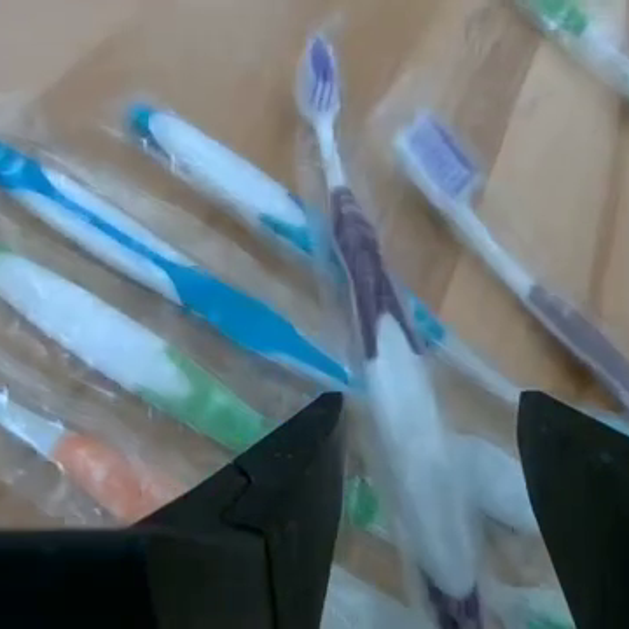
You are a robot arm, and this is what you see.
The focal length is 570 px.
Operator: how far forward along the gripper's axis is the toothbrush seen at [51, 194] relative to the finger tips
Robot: 5.5 centimeters
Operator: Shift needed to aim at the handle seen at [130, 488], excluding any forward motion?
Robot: Left 6.2 centimeters, then down 2.0 centimeters
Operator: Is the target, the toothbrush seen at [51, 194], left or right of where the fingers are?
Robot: Left
